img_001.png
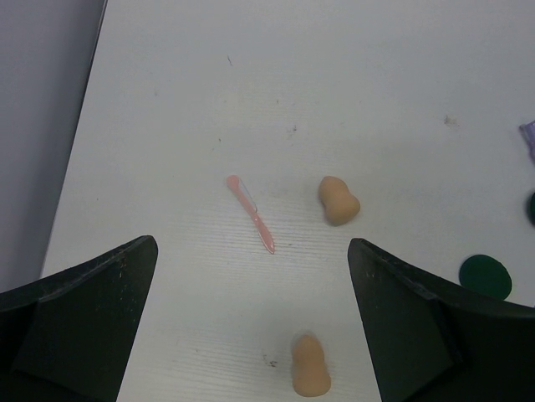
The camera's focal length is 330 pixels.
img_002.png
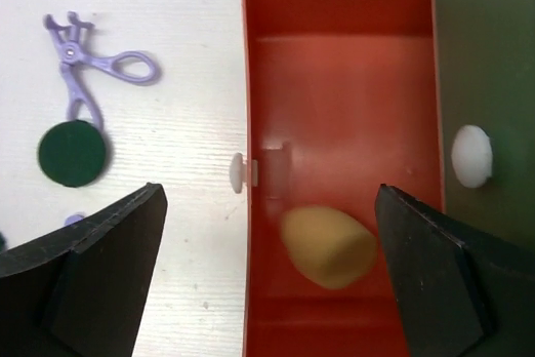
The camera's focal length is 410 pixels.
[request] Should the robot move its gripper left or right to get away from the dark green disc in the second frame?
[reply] right
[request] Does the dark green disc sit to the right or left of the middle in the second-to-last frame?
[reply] right
